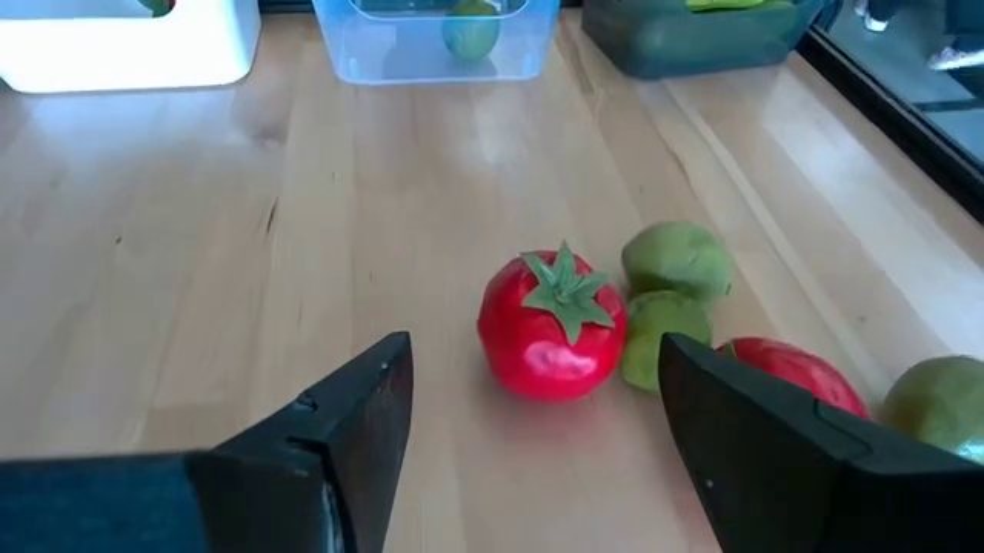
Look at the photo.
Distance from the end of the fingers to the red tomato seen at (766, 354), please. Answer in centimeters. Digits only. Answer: 14.0
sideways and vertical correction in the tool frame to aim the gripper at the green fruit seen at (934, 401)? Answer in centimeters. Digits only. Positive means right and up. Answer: 18.6, -7.4
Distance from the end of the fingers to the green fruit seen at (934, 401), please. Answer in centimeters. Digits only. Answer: 22.0
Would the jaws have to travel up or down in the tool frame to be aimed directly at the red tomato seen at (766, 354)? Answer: down
